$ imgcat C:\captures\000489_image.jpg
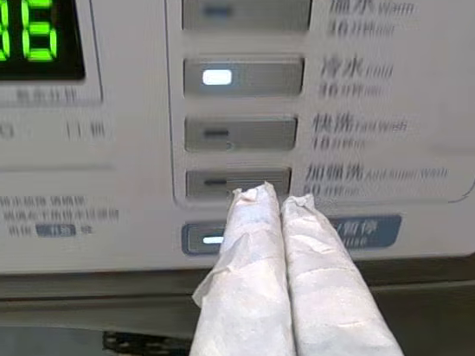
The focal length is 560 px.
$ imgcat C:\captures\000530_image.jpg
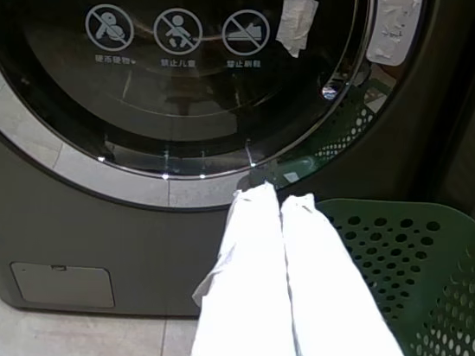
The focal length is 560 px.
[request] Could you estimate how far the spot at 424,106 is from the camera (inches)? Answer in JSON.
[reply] {"answer_in": 28.6}
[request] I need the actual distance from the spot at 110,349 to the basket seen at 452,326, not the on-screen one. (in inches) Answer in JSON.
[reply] {"answer_in": 22.1}
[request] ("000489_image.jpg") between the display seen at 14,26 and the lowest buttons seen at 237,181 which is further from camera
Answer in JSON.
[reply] {"answer": "lowest buttons"}
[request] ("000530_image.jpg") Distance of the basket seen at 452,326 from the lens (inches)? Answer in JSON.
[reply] {"answer_in": 32.6}
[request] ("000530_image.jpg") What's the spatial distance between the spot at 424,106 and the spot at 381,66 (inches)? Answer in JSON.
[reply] {"answer_in": 3.7}
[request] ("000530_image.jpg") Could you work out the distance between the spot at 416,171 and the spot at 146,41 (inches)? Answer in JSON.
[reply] {"answer_in": 16.7}
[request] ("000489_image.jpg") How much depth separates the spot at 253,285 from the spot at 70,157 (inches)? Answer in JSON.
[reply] {"answer_in": 1.3}
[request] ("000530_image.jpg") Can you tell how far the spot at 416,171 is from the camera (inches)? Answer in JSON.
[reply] {"answer_in": 32.2}
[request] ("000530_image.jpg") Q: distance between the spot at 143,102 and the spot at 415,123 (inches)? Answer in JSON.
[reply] {"answer_in": 13.7}
